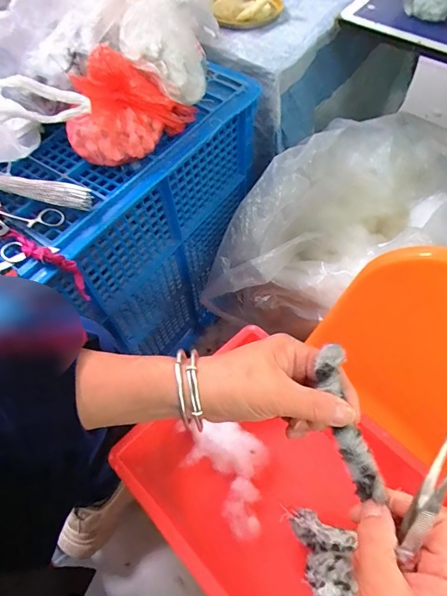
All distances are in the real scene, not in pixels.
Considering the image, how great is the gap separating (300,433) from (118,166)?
1.360ft

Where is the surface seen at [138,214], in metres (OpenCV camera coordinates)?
(-0.119, -0.116, 0.533)

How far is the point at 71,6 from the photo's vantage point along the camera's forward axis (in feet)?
1.540

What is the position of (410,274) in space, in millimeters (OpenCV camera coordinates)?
(190, -24, 387)

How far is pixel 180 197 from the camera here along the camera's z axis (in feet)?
1.958

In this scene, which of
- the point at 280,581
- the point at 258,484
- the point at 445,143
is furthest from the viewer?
the point at 445,143

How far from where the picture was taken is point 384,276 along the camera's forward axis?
1.325ft

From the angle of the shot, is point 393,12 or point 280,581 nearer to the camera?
point 280,581

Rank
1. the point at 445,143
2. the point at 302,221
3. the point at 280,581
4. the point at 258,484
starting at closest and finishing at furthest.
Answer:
the point at 280,581, the point at 258,484, the point at 302,221, the point at 445,143

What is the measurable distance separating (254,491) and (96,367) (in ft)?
0.899

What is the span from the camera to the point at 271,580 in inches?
16.81

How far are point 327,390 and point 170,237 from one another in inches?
16.54

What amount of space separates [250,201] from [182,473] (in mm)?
413

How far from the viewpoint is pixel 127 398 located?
0.306 m

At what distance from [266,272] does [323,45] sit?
0.424 metres

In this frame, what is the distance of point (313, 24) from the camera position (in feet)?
2.237

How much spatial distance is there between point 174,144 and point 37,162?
0.191 metres

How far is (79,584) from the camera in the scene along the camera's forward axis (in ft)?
1.590

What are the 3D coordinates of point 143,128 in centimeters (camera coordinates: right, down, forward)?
(-10.5, -22.4, 50.3)

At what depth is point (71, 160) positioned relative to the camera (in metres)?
0.547

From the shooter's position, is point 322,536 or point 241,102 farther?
point 241,102

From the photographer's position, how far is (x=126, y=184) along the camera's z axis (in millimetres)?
505

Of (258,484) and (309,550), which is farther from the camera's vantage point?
(258,484)
